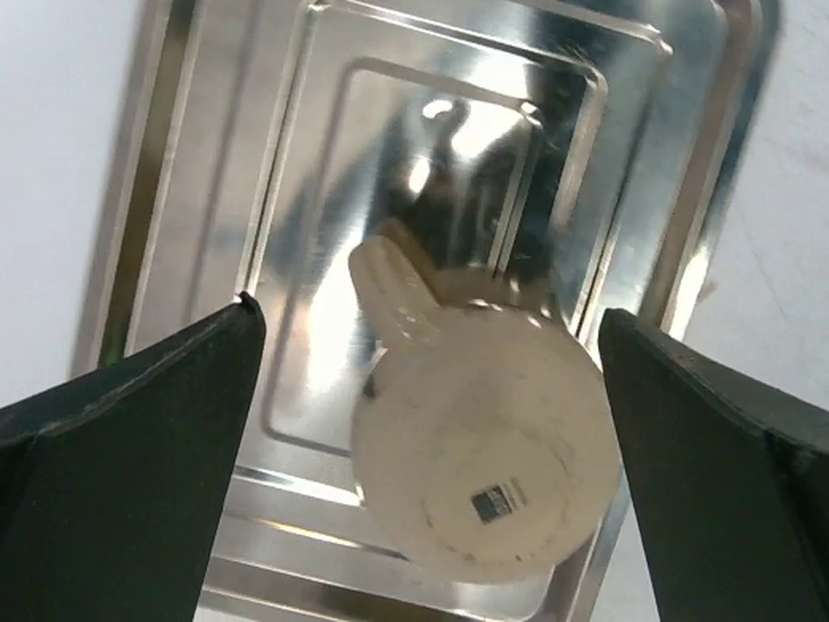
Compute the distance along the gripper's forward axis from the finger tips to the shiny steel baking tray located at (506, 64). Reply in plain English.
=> In the pointing direction, the distance still to close between the jaws and the shiny steel baking tray is 5.9 inches.
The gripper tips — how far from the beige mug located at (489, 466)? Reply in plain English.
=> The separation between the fingertips and the beige mug measures 3.0 inches.
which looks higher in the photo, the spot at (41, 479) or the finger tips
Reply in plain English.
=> In the photo, the finger tips appear higher than the spot at (41, 479).
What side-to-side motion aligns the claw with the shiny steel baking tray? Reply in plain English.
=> The TCP must translate sideways to align with the shiny steel baking tray, by 1.1 inches right.
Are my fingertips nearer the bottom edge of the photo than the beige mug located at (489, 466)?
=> No.
